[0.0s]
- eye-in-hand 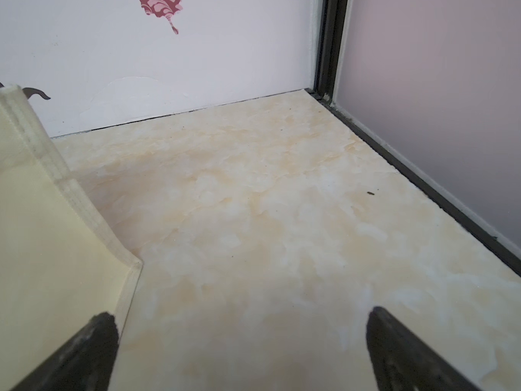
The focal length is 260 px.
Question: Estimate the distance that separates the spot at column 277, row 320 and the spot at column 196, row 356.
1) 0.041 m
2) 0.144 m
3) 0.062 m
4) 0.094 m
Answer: 3

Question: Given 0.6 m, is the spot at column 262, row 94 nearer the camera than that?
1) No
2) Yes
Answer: 2

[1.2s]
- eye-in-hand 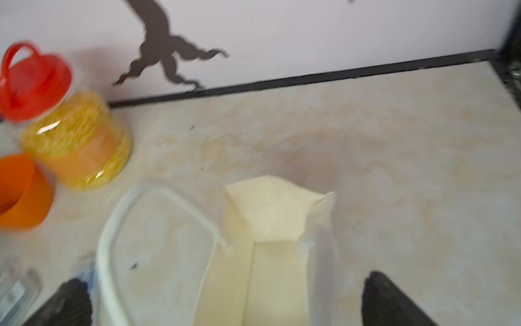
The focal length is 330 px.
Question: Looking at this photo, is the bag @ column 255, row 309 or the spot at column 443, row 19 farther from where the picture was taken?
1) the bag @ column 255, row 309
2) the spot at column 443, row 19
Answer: 2

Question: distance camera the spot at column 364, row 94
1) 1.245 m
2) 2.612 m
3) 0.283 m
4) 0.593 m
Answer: 4

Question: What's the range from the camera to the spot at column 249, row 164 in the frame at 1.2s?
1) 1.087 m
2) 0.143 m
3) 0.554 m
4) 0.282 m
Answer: 3

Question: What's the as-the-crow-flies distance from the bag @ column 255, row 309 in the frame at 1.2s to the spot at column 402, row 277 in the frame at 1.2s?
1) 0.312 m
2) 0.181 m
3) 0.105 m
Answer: 2

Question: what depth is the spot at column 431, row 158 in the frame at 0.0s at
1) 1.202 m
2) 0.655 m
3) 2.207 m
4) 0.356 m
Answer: 4

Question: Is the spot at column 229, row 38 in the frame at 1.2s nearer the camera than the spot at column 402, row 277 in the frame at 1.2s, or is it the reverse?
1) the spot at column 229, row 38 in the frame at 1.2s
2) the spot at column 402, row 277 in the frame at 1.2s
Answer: 2

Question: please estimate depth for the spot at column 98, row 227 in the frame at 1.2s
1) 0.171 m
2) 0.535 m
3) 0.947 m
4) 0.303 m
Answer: 2

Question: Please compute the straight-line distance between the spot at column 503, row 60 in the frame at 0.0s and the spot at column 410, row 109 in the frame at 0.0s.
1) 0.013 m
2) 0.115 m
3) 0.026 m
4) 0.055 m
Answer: 2

